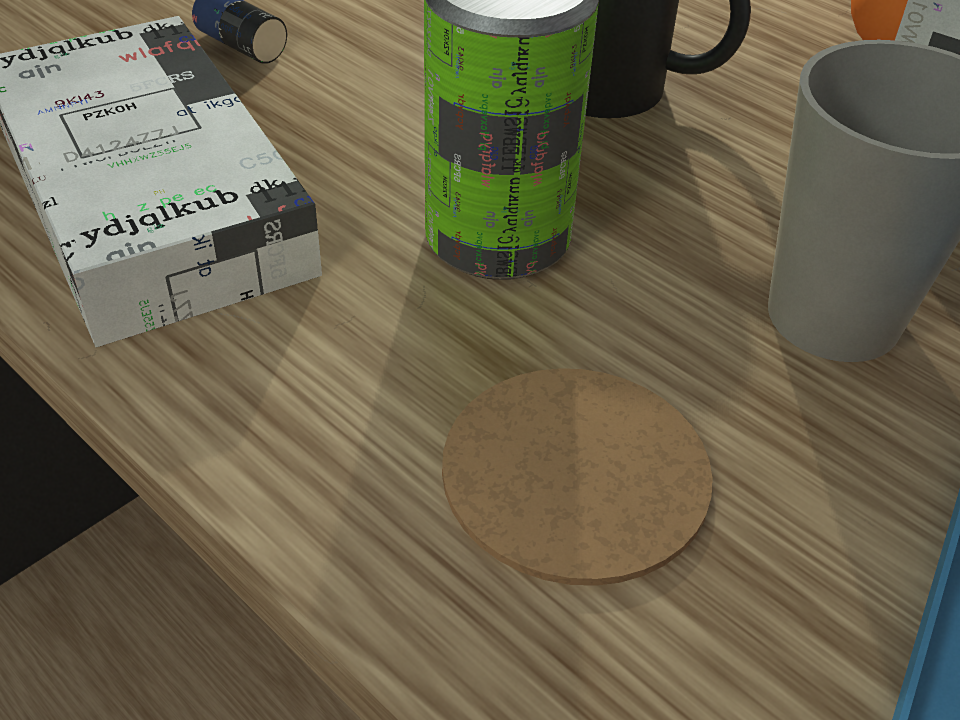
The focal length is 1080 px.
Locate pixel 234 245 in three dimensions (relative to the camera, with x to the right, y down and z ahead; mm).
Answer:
(-99, -46, 432)

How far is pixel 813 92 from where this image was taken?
0.407 meters

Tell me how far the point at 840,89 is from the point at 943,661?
0.215 metres

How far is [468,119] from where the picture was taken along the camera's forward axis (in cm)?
41.1

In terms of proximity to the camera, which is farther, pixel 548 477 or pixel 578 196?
pixel 578 196

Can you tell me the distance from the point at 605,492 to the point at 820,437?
0.299 ft

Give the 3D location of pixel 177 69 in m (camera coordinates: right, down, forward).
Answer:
(-0.143, -0.137, 0.508)

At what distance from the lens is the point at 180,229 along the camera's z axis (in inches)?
16.66

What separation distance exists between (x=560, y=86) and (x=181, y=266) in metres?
0.164

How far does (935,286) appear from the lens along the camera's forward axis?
0.475 m

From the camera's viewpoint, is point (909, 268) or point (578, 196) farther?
point (578, 196)

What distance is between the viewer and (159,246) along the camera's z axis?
1.363 ft

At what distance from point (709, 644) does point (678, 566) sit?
30mm

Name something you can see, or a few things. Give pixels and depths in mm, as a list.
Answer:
- cup [867,196]: 375 mm
- coaster [576,476]: 387 mm

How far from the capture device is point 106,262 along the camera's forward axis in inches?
16.06

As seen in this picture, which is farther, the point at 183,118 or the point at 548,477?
the point at 183,118

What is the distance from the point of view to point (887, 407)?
422mm

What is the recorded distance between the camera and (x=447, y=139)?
42.5 cm
